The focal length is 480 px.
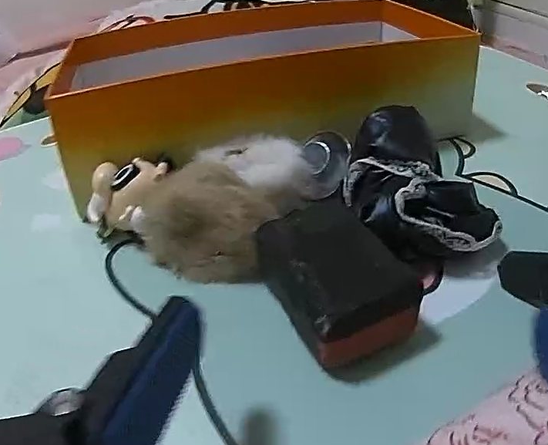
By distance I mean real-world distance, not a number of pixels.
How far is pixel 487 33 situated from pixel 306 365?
4.193ft

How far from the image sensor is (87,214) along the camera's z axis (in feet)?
0.756

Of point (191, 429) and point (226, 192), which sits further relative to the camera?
point (226, 192)

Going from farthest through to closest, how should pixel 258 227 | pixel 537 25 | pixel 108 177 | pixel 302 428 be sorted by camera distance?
pixel 537 25 → pixel 108 177 → pixel 258 227 → pixel 302 428

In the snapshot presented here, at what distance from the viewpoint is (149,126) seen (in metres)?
0.212

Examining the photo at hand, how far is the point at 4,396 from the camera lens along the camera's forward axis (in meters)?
0.148

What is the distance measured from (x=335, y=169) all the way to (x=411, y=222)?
2.28 inches

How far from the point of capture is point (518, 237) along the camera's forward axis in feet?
0.646

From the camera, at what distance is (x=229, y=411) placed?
0.143 meters

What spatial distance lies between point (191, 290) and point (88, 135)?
0.086 meters

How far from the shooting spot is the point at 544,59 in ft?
3.274

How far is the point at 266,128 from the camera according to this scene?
0.229 metres

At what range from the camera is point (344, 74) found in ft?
0.737

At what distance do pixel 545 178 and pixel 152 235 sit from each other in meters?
0.206

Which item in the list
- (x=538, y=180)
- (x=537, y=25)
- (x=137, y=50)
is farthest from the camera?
(x=537, y=25)

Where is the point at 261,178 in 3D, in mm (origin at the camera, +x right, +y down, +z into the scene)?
(-5, -19, 205)

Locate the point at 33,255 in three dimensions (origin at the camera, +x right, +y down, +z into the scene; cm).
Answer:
(-12.0, 1.9, 21.3)

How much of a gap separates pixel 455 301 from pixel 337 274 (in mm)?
55

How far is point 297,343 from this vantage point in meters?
0.164

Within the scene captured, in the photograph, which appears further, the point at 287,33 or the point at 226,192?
the point at 287,33

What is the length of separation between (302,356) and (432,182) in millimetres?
87

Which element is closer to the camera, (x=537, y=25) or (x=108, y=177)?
(x=108, y=177)

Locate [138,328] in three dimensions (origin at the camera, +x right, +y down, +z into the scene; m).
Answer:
(-0.053, 0.041, 0.175)
